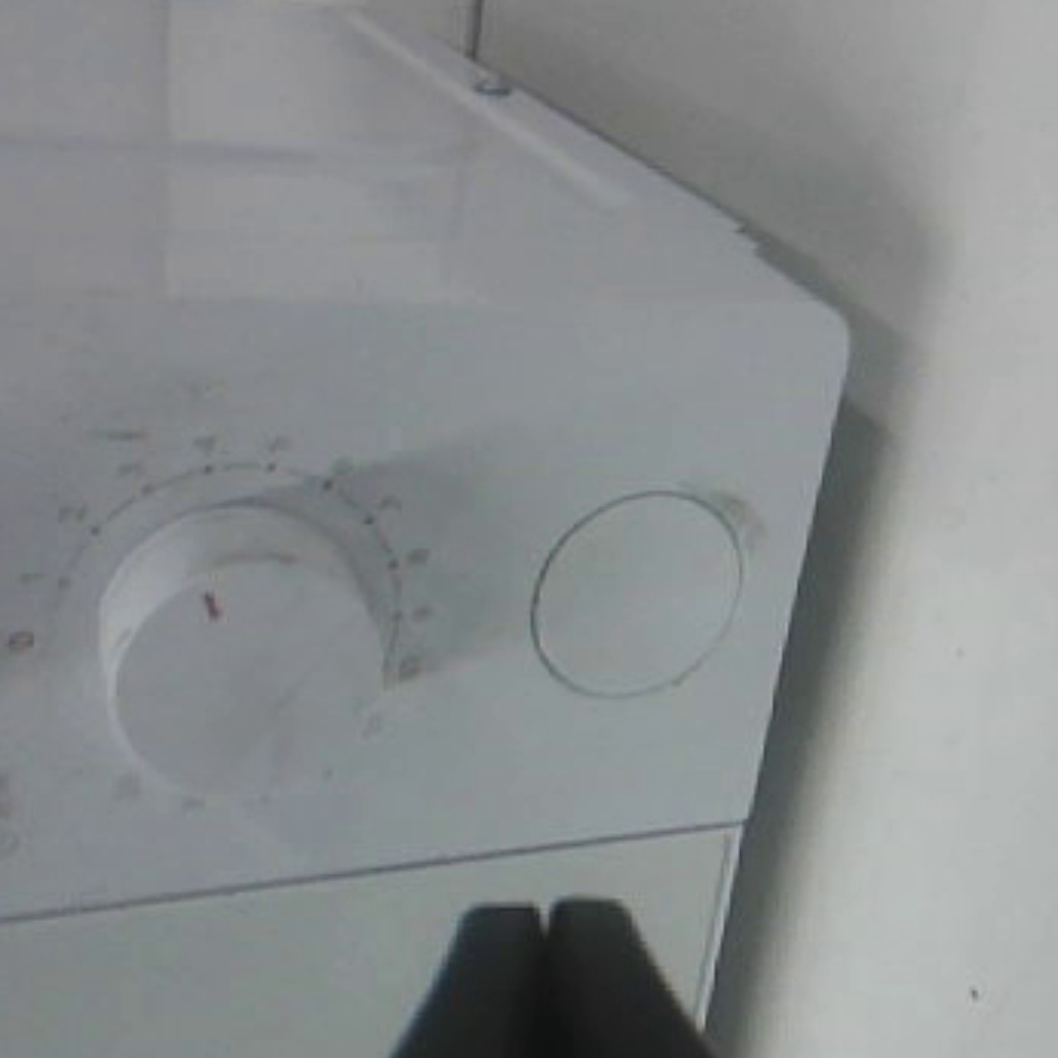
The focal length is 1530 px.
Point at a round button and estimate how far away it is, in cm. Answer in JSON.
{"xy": [639, 593], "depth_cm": 23.4}
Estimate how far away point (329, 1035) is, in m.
0.26
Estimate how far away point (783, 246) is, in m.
0.28
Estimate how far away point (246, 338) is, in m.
0.20
